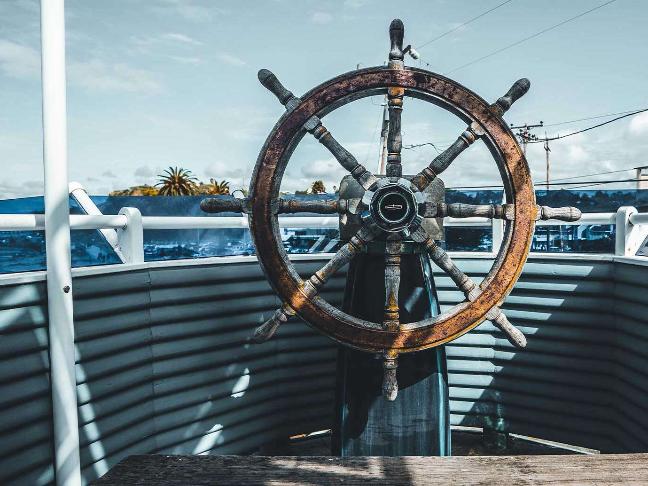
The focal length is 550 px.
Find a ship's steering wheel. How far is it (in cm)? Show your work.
Pixel: (393, 208)
Opposite edges: (266, 70), (519, 346)
Apparent size = √((519 − 266)² + (346 − 70)²) = 374 px
True size ≈ 99.9 cm
Distance = focal length × true size / apparent size = 550 × 99.9 / 374 = 146.9 cm
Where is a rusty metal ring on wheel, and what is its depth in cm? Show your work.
Pixel: (324, 309)
Opposite edges: (338, 76), (448, 340)
Apparent size = √((448 − 338)² + (340 − 76)²) = 286 px
True size ≈ 76.1 cm
Distance = focal length × true size / apparent size = 550 × 76.1 / 286 = 146.3 cm
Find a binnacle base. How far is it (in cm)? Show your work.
Pixel: (414, 370)
Opposite edges: (349, 176), (392, 454)
Apparent size = √((392 − 349)² + (454 − 176)²) = 281 px
True size ≈ 80.8 cm
Distance = focal length × true size / apparent size = 550 × 80.8 / 281 = 158.1 cm
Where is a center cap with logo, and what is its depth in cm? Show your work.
Pixel: (394, 205)
Opposite edges: (363, 203), (422, 201)
Apparent size = √((422 − 363)² + (203 − 201)²) = 59 px
True size ≈ 15.3 cm
Distance = focal length × true size / apparent size = 550 × 15.3 / 59 = 142.6 cm
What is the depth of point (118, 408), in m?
1.747
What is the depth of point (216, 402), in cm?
204.7
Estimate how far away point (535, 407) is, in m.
2.258
